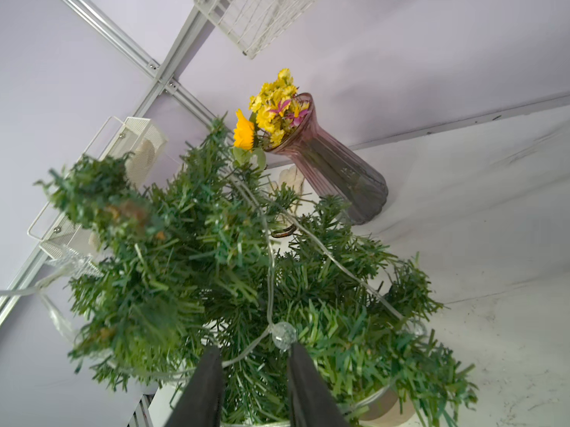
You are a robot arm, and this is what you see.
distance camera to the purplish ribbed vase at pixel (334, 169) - 40.9 cm.
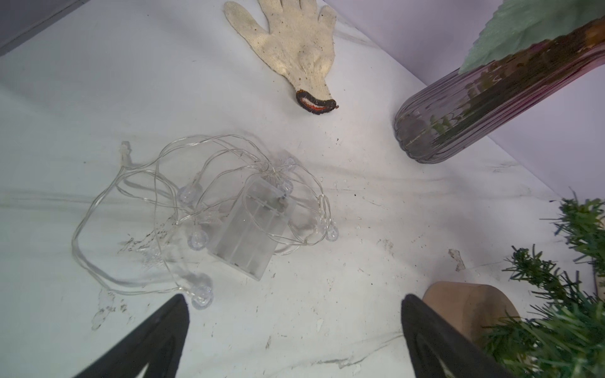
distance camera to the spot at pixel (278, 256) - 21.2 cm.
